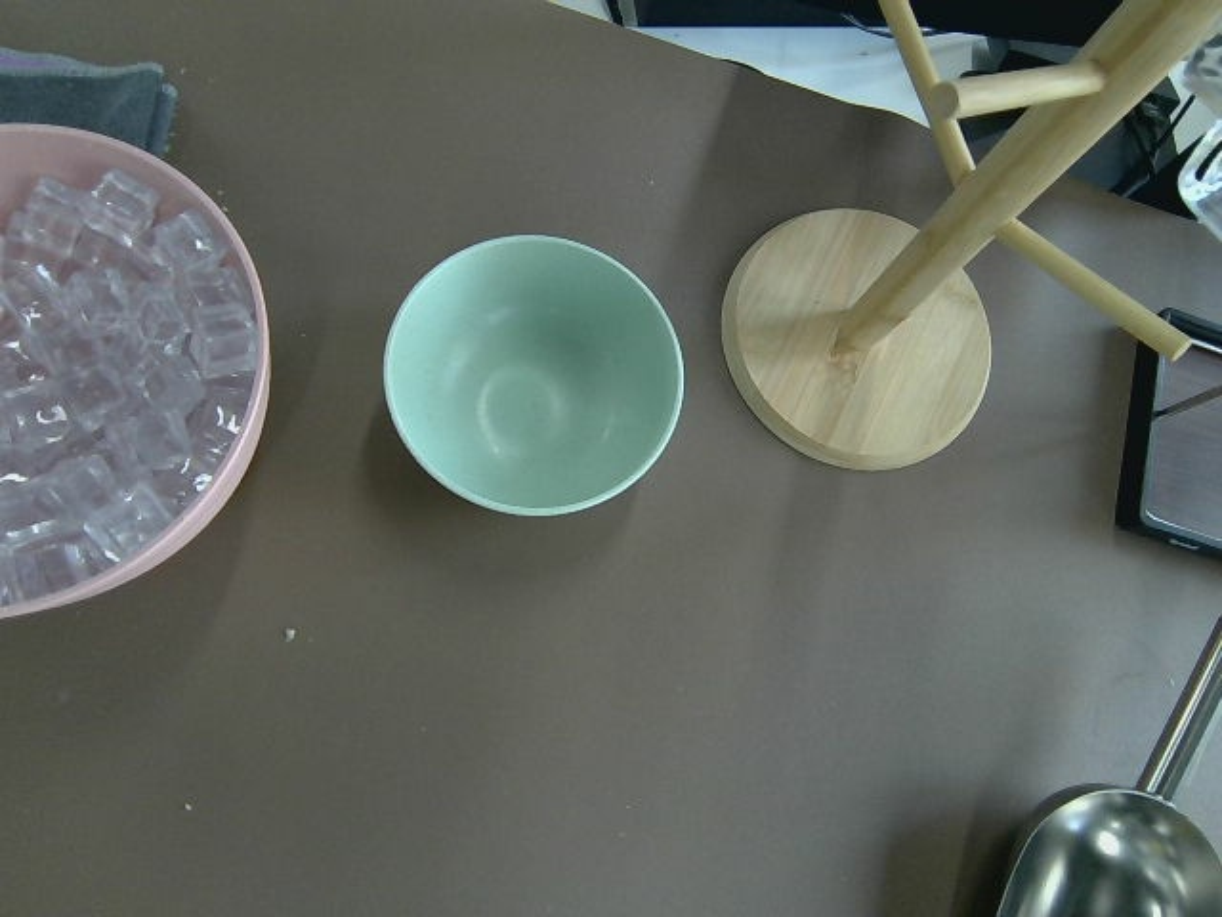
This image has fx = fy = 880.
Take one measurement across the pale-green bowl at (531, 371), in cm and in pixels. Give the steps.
Actual size ≈ 13.3 cm
Edge pixels: (384, 375), (682, 375)
Apparent size = 682 - 384 = 298 px
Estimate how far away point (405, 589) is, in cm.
41.7
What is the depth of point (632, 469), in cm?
39.3
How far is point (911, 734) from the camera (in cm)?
43.0
